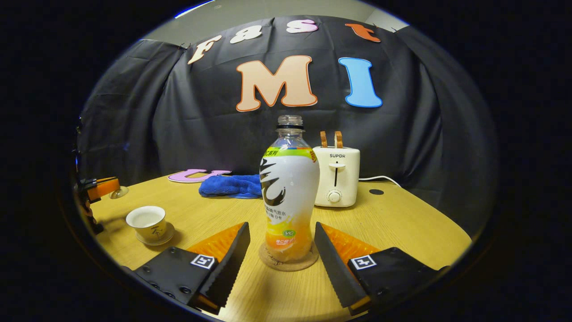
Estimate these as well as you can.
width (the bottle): 55 mm
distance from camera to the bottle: 125 mm
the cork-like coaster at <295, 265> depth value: 157 mm
